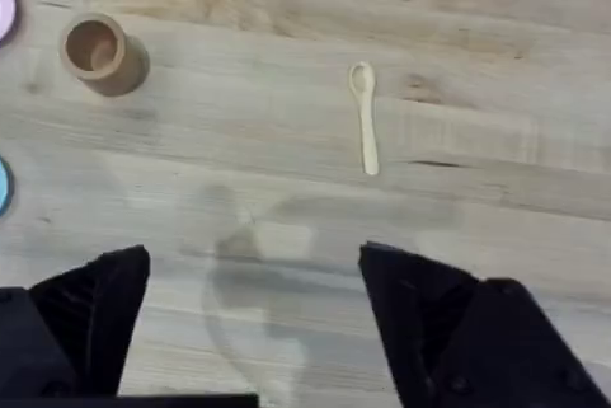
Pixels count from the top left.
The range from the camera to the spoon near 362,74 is 18.0 in.
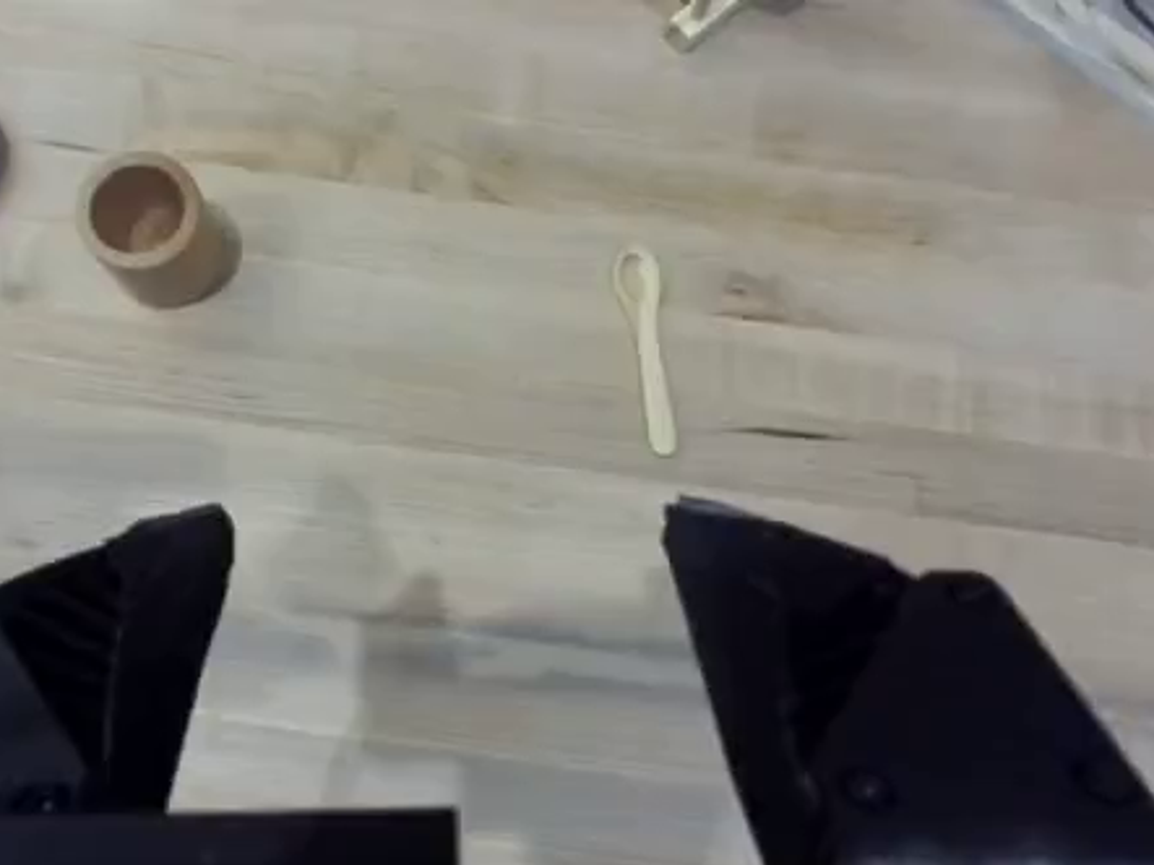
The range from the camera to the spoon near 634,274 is 19.9 in.
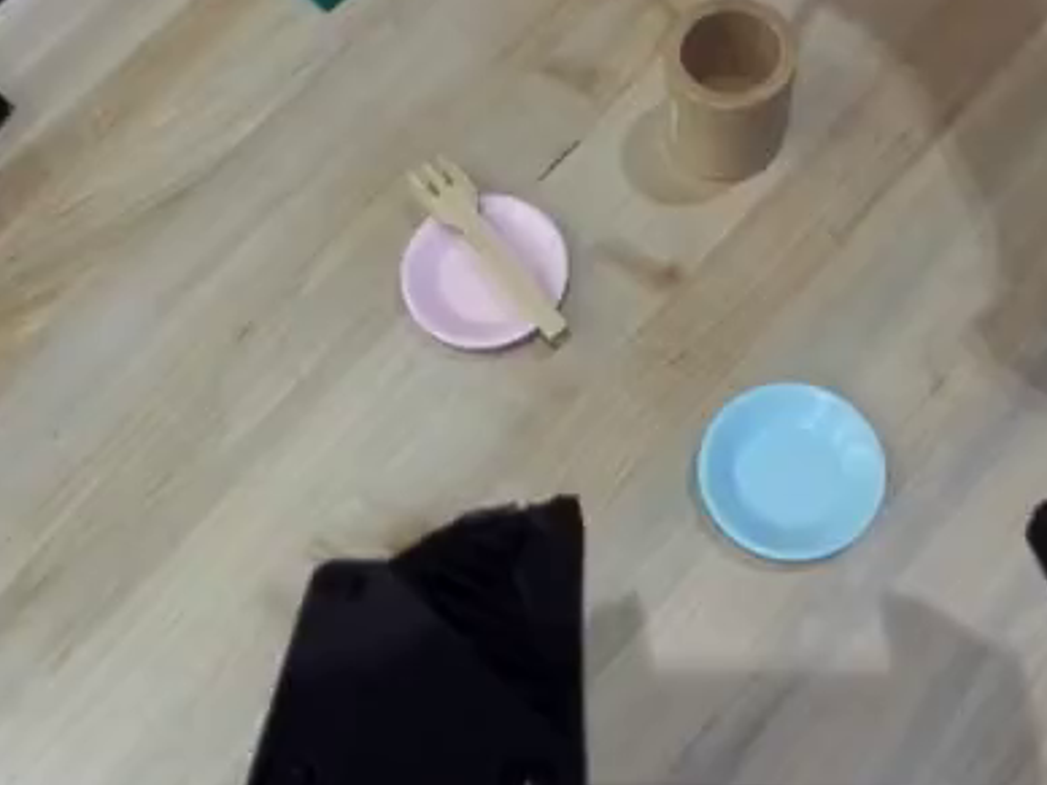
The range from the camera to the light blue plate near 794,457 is 16.9 in.
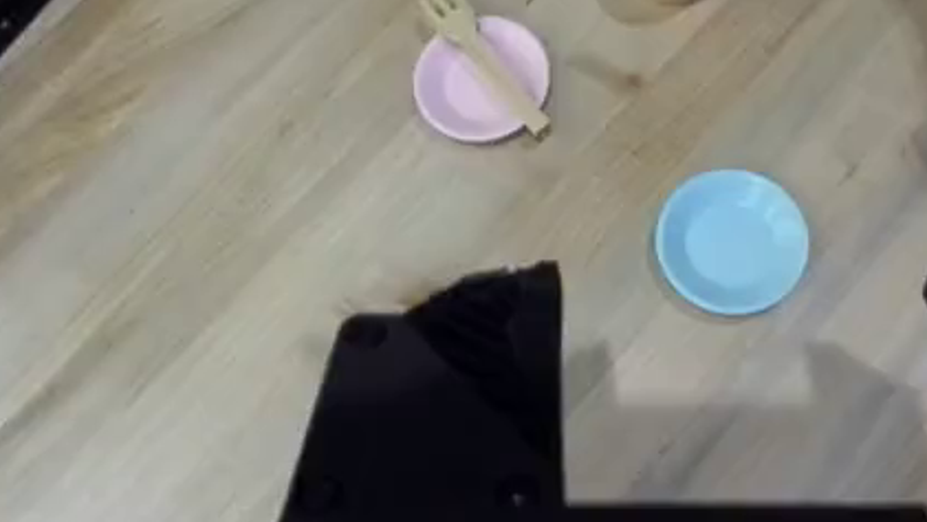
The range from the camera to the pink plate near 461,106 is 18.4 in.
